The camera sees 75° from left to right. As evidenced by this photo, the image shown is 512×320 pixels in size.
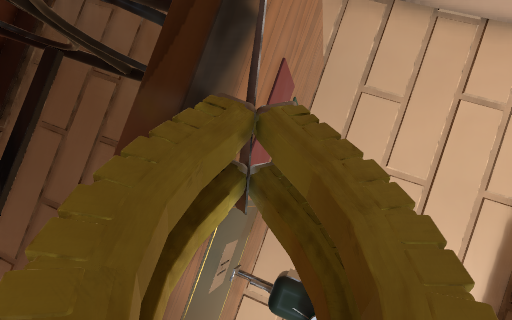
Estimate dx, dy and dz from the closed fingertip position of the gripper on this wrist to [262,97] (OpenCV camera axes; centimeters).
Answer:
(0.8, -5.1, 15.7)

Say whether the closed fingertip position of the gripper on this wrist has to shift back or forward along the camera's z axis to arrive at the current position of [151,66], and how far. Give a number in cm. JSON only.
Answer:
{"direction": "forward", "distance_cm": 3.1}

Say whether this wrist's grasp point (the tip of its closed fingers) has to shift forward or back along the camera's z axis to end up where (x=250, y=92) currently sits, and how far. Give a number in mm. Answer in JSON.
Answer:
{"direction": "forward", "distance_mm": 35}

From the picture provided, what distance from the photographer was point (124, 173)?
0.088m

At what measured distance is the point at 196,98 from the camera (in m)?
0.184

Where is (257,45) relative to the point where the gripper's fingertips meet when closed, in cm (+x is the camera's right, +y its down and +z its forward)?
(0.3, -5.2, 2.1)

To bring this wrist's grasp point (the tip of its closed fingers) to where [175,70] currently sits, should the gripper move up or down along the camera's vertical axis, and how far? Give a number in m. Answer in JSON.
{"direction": "up", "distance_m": 0.041}

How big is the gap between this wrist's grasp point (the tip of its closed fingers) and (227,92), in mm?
87

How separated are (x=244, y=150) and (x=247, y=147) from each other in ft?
0.051

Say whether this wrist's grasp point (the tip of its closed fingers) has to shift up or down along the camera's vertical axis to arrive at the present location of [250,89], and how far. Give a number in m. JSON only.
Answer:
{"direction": "up", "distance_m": 0.033}

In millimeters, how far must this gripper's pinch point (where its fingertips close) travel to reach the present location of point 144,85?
72

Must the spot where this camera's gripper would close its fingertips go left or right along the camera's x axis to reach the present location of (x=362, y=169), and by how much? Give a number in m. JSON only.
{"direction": "right", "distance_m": 0.035}

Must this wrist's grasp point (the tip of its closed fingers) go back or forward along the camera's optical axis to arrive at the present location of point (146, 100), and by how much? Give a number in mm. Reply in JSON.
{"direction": "forward", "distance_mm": 29}

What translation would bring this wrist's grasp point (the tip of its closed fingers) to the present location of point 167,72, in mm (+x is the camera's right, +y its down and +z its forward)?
(-44, -40, 28)

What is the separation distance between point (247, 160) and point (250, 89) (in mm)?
51

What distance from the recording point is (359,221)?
0.286ft

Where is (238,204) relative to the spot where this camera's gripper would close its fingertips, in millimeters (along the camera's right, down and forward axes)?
(-7, 29, 27)

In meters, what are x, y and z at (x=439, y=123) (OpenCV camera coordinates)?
(0.331, -0.066, 0.606)

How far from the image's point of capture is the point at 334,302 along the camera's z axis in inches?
3.98

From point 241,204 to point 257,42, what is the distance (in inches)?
3.24
